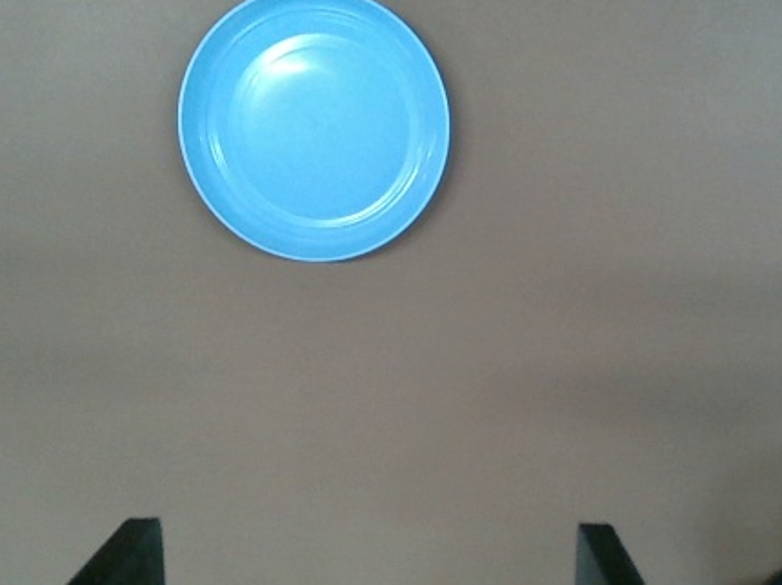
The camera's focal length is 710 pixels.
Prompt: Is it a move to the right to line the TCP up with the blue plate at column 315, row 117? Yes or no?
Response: No.

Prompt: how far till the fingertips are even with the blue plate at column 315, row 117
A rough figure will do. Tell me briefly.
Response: About 384 mm, forward only.

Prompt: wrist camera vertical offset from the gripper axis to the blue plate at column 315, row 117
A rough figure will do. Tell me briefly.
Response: 142 mm up relative to the gripper axis.

